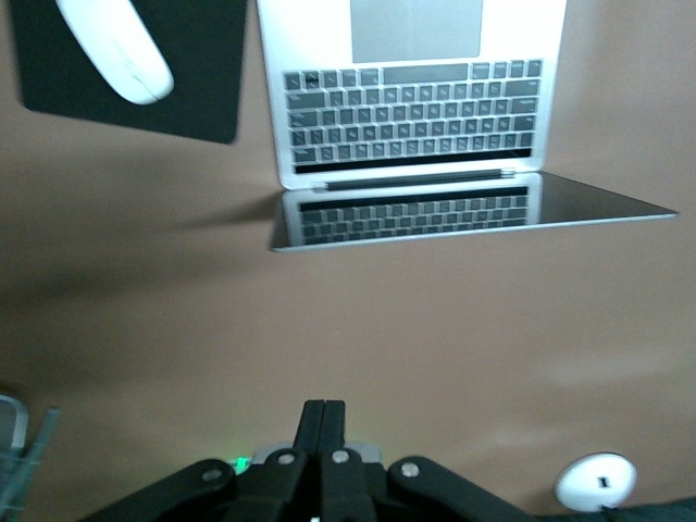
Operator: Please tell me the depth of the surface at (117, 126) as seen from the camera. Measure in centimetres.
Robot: 42.4 cm
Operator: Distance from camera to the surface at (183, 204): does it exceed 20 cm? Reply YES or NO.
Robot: YES
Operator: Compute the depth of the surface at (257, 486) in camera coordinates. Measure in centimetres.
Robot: 10.2 cm
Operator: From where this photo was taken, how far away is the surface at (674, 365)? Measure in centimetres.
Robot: 65.8 cm
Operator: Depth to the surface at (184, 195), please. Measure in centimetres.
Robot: 46.1 cm
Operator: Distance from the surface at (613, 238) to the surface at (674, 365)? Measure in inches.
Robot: 10.9 in
